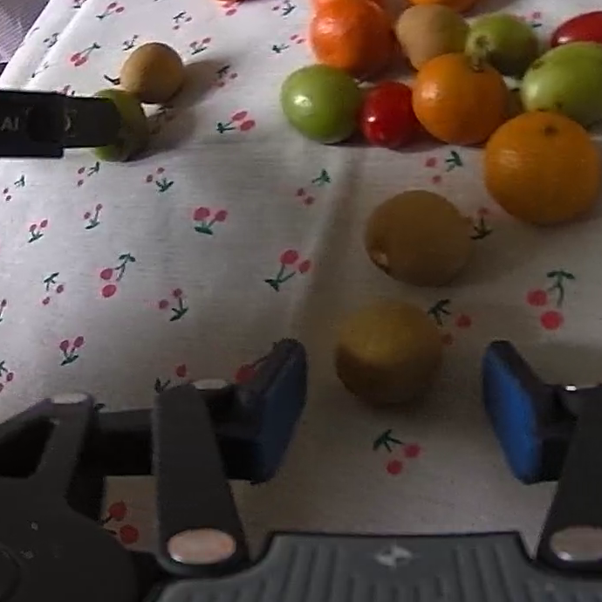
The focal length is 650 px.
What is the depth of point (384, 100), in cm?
21.8
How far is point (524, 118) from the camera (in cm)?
18.7
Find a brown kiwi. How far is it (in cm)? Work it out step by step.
Location: (388, 354)
Endpoints: (334, 353), (443, 353)
Size in pixels = 443 − 334 = 109 px
True size ≈ 2.8 cm
Distance = focal length × true size ÷ size in pixels = 650 × 2.8 ÷ 109 = 16.7 cm
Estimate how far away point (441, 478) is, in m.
0.15
